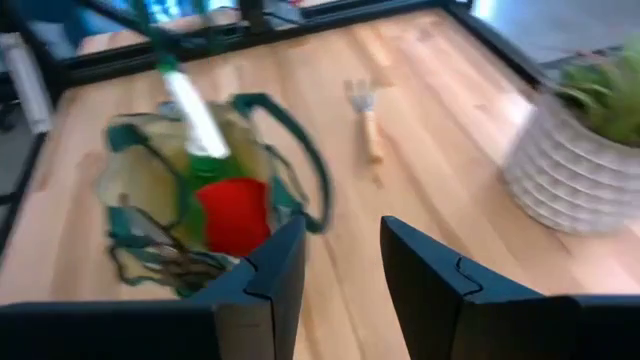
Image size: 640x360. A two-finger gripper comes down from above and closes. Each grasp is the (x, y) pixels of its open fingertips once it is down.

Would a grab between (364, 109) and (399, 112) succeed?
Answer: No

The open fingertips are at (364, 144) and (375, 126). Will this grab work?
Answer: No

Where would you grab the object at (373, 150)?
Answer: [[356, 136], [384, 134]]

